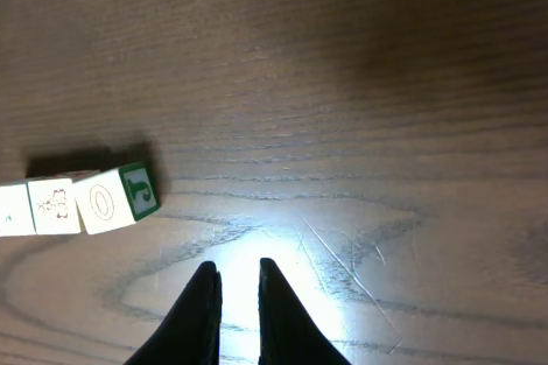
(1) How wide should I open the fingers to get around the white cube near (116, 194)? Round it. Answer in a sentence.
Solution: The width across the white cube near (116, 194) works out to 3 cm.
(2) Measure the white cube near (116, 194) for me, longest side. Round it. Answer in a sentence.
Solution: The real-world length of the white cube near (116, 194) comes to approximately 4 cm.
